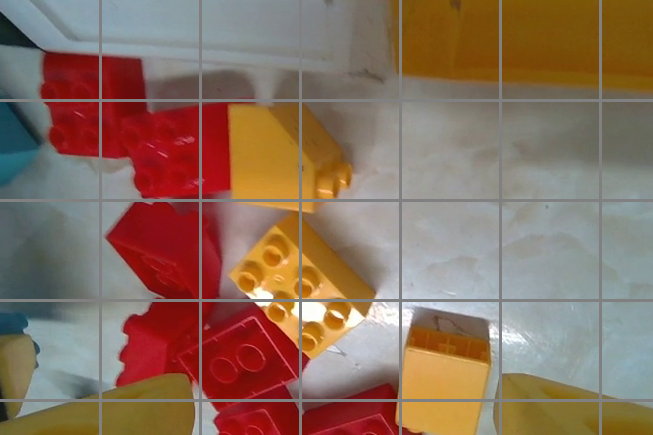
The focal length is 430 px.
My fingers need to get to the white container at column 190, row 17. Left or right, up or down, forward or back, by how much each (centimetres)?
left by 4.2 centimeters, then up by 7.5 centimeters, then forward by 6.3 centimeters
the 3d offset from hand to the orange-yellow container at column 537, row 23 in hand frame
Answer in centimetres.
right by 4.3 centimeters, then up by 7.4 centimeters, then forward by 3.7 centimeters
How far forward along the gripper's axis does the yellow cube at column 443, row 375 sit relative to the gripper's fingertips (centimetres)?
5.1 centimeters
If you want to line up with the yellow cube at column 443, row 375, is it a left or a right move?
right
